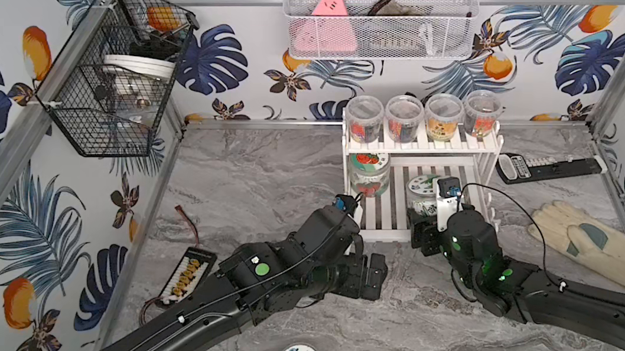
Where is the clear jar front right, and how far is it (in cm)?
(444, 112), 79.2 cm
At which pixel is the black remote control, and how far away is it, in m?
(510, 167), 1.137 m
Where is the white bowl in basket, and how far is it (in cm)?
(145, 70), 80.9 cm
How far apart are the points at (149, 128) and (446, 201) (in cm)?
51.9
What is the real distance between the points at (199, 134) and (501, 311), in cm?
94.0
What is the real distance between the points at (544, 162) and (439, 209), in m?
0.527
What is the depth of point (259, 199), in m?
1.083
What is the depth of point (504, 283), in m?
0.646
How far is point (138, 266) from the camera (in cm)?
99.0
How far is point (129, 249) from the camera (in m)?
1.034
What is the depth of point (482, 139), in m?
0.828
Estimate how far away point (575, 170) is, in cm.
113.3
